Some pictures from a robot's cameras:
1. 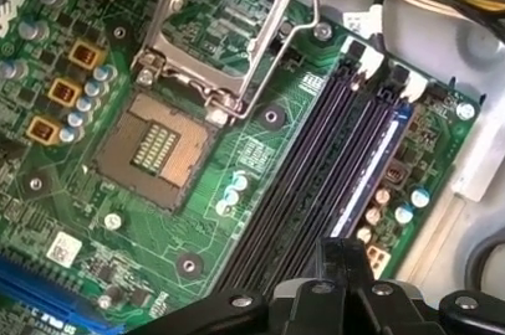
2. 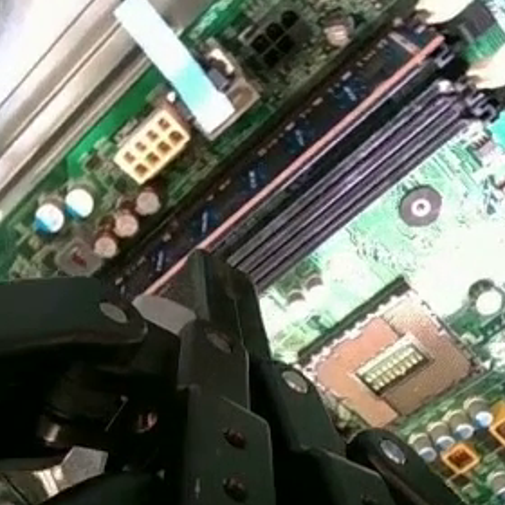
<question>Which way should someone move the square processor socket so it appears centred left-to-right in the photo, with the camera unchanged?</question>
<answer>Left</answer>
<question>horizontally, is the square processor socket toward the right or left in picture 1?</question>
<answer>Left</answer>
